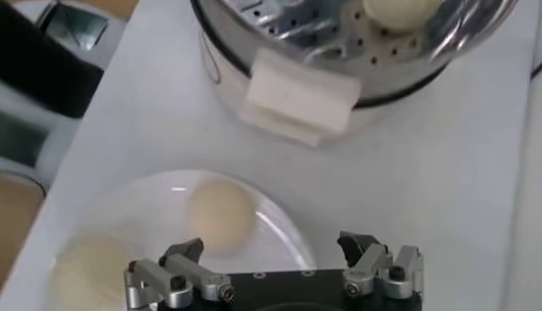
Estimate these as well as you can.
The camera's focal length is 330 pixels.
viewer distance to the plate at (277, 226) ... 16.3 in
pixel (49, 140) depth from viewpoint ... 34.8 in
depth at pixel (427, 98) ... 20.0 in
viewer distance to pixel (250, 114) ... 12.6 in
depth to pixel (538, 130) ... 20.1 in
